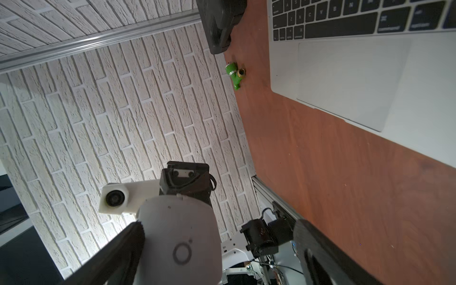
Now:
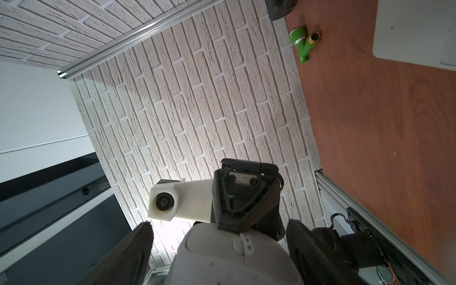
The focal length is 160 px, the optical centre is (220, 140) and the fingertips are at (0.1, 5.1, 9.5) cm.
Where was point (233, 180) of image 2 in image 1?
[176, 174]
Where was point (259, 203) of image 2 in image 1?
[193, 183]
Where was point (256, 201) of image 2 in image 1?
[191, 182]
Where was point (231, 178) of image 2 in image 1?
[175, 173]
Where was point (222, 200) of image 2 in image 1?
[168, 183]
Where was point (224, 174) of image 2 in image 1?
[169, 170]
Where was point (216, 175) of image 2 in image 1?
[164, 171]
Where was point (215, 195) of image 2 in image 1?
[161, 183]
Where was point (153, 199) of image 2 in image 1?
[103, 198]
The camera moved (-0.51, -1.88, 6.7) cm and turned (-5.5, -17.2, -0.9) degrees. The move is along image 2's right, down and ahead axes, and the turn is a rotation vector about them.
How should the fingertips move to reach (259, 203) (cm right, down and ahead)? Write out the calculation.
Match in image 1: (193, 183)
Lens distortion: small
Corrected for the turn = (193, 183) rotated by (5.5, 17.2, 0.9) degrees = (241, 167)
Shift in y = 167 - 203 = -36 px
Pixels from centre = 167 - 140 = 27 px
Depth = (focal length * move down - pixels from centre * move ahead) / shift = (160 * (-1.88) - 27 * 6.7) / (-36) = (-300.8 - 180.9) / (-36) = -481.7 / (-36) = 13.4 cm
Right of the camera ≈ 3.3 cm
Down from the camera ≈ 5.0 cm
Offset = (right, down, depth) - fingertips = (3.3, 5.0, 13.4) - (0.1, 5.1, 9.5) = (3.2, -0.1, 3.9) cm
If I closed now, would that point be between the fingertips? no
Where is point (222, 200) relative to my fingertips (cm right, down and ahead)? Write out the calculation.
Match in image 1: (168, 183)
Lens distortion: small
Corrected for the turn = (168, 183) rotated by (5.5, 17.2, 0.9) degrees = (218, 165)
Shift in y = 165 - 200 = -35 px
Pixels from centre = 165 - 140 = 25 px
Depth = (focal length * move down - pixels from centre * move ahead) / shift = (160 * (-1.88) - 25 * 6.7) / (-35) = (-300.8 - 167.5) / (-35) = -468.3 / (-35) = 13.4 cm
Right of the camera ≈ 0.2 cm
Down from the camera ≈ 4.7 cm
Offset = (right, down, depth) - fingertips = (0.2, 4.7, 13.4) - (0.1, 5.1, 9.5) = (0.1, -0.4, 3.9) cm
If I closed now, would that point be between the fingertips? no
